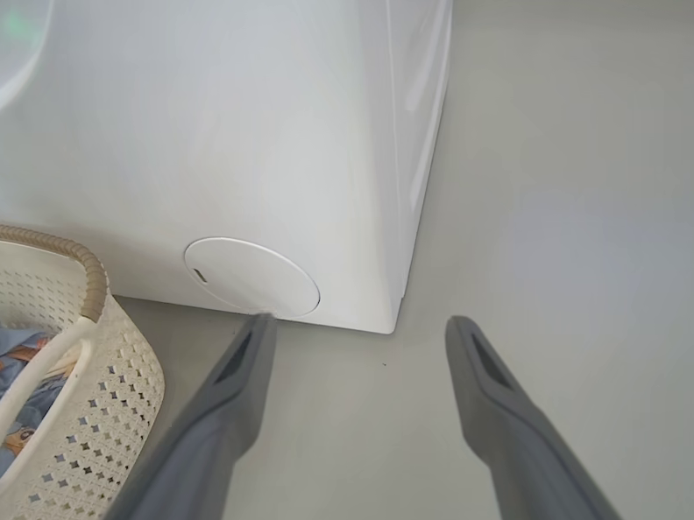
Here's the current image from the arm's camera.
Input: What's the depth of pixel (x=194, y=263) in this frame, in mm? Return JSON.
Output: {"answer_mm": 318}
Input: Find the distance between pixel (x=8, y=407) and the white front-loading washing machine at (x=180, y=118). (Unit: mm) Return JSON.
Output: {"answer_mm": 164}
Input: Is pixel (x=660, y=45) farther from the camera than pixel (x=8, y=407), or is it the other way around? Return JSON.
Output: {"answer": "pixel (x=660, y=45)"}
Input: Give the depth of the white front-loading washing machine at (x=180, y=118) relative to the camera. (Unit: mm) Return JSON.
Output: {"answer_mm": 204}
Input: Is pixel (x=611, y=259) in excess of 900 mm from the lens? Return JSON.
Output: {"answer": false}
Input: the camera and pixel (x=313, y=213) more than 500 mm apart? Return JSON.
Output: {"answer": false}
